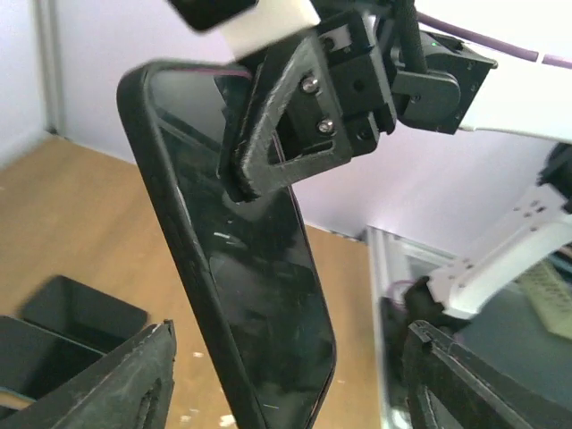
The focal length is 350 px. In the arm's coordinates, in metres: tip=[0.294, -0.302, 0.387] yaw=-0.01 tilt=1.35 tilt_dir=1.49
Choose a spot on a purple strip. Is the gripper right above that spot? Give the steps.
Purple strip: pixel (552, 60)
Going straight down, the gripper lands at: (255, 402)
Offset right in the image ≈ 0.210 m
Offset up in the image ≈ 0.253 m
Image right, in the arm's axes = (cos(yaw), sin(yaw)) = (cos(-0.01), sin(-0.01)) = (1.000, -0.010)
Image up, in the arm's axes = (-sin(yaw), cos(yaw)) = (0.010, 1.000)
Move = offset right × image right + offset up × image up = 0.210 × (1.000, -0.010) + 0.253 × (0.010, 1.000) = (0.213, 0.251) m
New position = tip + move = (0.294, -0.302) + (0.213, 0.251) = (0.507, -0.051) m
Distance to move = √(0.213² + 0.251²) = 0.329 m
Lined up (within 0.02 m)? 0.329 ≥ 0.02, so no
